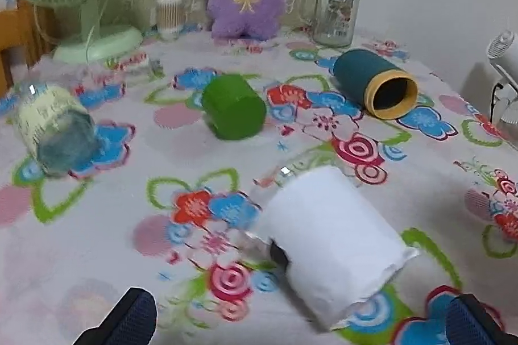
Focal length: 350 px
Prompt: Which is larger in real life: the purple plush toy at column 245, row 3 or the green cup at column 236, row 111?
Response: The purple plush toy.

Prompt: In this photo, which way must the purple plush toy at column 245, row 3 travel vertically to reach the green cup at column 236, row 111: up or down?
Response: Down.

Prompt: To be at the green cup at column 236, row 111, must the purple plush toy at column 245, row 3 go farther from the camera or closer to it?
Response: Closer.

